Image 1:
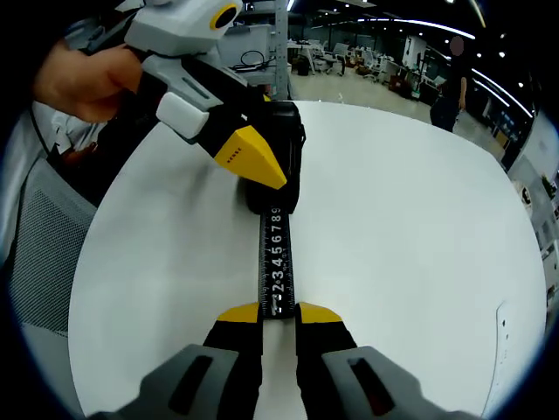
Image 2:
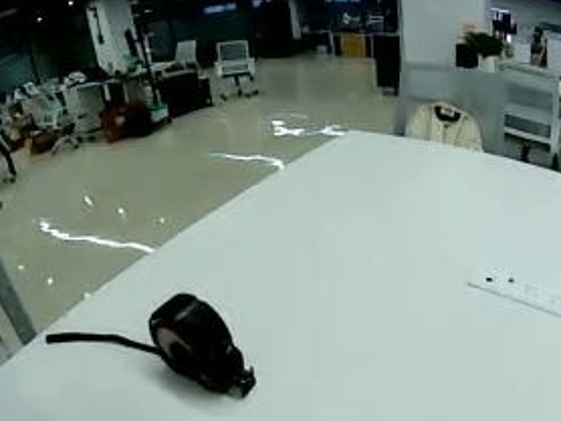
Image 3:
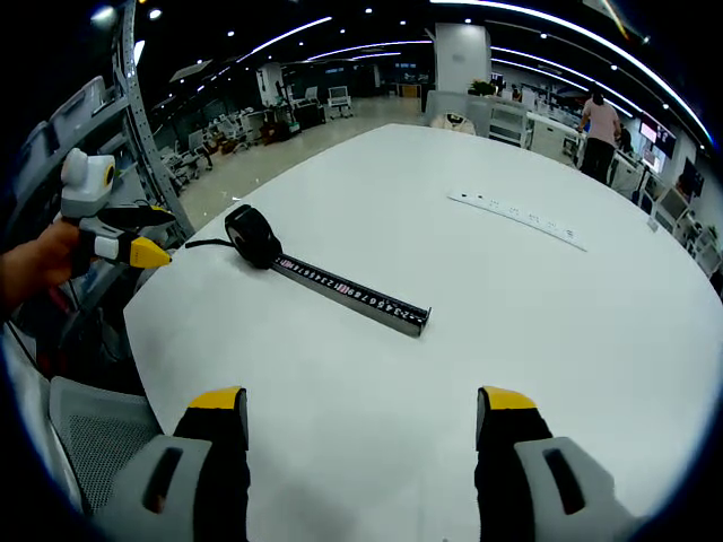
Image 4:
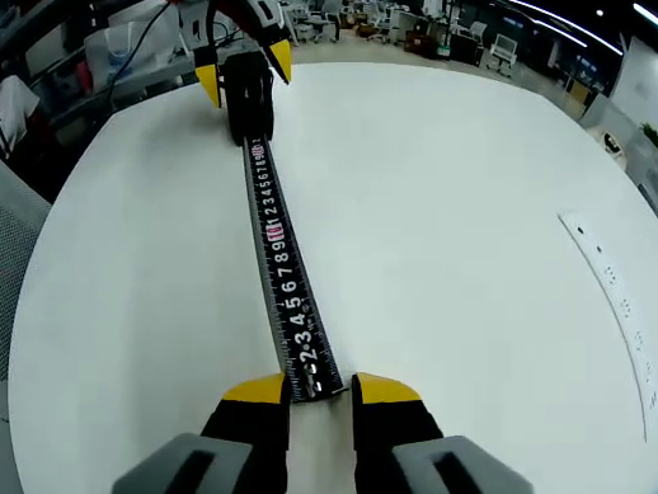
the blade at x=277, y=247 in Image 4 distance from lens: 15.6 cm.
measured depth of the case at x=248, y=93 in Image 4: 20.6 cm.
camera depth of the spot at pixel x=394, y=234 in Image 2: 63.8 cm.
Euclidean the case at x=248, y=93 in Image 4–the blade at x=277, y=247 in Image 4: 15.3 cm.
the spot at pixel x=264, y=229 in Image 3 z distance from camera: 30.4 cm.
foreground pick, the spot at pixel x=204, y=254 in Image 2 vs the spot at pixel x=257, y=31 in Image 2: The spot at pixel x=204, y=254 in Image 2.
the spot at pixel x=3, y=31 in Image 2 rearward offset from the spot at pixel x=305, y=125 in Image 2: 74.6 cm.
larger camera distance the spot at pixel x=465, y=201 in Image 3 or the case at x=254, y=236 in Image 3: The spot at pixel x=465, y=201 in Image 3.
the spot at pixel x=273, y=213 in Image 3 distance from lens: 43.7 cm.
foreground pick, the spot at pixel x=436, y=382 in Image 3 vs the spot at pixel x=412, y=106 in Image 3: The spot at pixel x=436, y=382 in Image 3.
